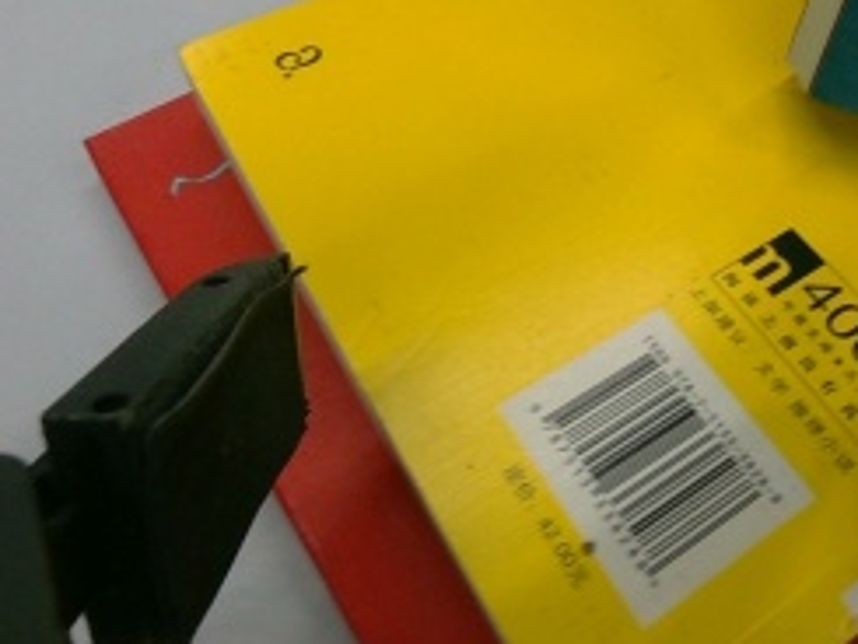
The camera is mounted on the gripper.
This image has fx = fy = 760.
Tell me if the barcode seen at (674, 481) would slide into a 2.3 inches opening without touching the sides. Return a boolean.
True
